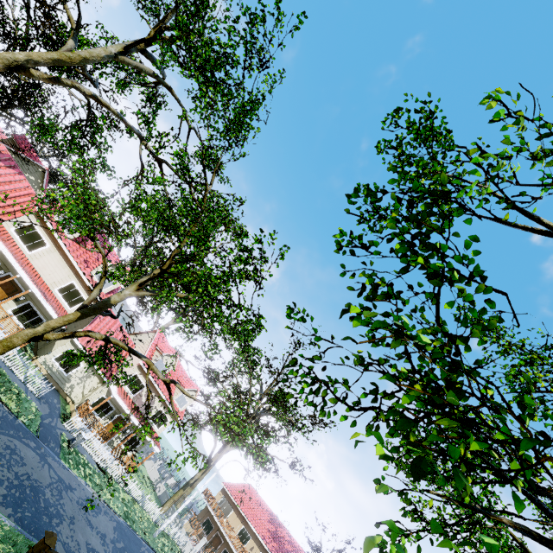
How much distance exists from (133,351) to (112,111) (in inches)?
779

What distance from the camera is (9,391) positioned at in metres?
15.7

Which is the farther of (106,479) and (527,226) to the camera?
(106,479)

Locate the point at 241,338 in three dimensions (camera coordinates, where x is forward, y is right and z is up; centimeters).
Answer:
(1016, -129, -227)

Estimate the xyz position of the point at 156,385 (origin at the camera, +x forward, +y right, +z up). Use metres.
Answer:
(27.11, -11.73, -10.72)

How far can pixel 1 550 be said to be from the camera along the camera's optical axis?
8.98 metres

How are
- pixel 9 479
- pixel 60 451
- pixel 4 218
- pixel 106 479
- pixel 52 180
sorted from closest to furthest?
1. pixel 9 479
2. pixel 60 451
3. pixel 4 218
4. pixel 106 479
5. pixel 52 180

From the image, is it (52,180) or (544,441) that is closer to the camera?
(544,441)

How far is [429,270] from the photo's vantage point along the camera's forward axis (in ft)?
8.99

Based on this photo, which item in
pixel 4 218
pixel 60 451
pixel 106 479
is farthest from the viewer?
pixel 106 479

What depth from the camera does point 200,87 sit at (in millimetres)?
21922

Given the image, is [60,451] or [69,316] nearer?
[69,316]

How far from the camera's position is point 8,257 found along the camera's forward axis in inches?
712

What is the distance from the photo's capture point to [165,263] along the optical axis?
1121 cm

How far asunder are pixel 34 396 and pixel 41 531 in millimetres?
10261

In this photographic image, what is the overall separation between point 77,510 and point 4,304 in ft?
47.6

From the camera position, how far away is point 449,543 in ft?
4.46

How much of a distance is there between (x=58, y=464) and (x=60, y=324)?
13665mm

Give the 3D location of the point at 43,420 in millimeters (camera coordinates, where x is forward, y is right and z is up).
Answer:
(17766, -14962, -9244)

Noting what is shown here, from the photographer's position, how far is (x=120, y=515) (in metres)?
20.1

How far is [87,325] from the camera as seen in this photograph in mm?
24547

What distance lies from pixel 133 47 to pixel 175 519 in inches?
1818

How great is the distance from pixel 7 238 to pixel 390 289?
25.1 meters
